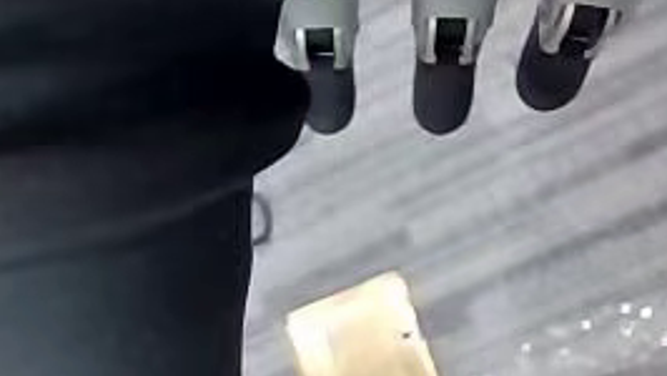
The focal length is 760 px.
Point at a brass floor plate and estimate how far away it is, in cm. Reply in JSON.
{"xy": [364, 359], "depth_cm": 64.3}
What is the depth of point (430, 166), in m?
0.651
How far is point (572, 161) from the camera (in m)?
0.607
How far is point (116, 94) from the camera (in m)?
0.054
